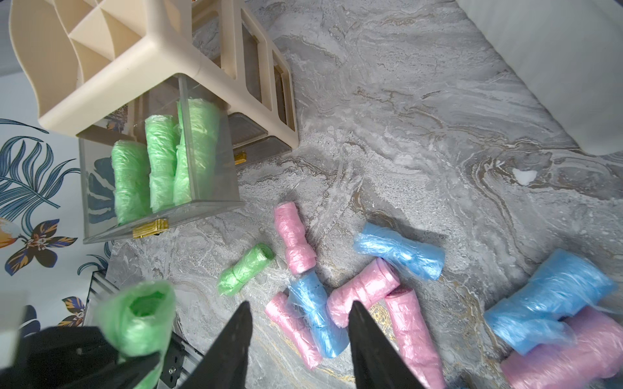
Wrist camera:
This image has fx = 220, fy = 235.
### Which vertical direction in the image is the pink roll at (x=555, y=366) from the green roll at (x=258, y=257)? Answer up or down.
down

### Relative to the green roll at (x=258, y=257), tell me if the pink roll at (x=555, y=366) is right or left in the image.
right

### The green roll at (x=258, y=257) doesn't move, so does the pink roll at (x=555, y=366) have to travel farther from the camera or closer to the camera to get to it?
farther

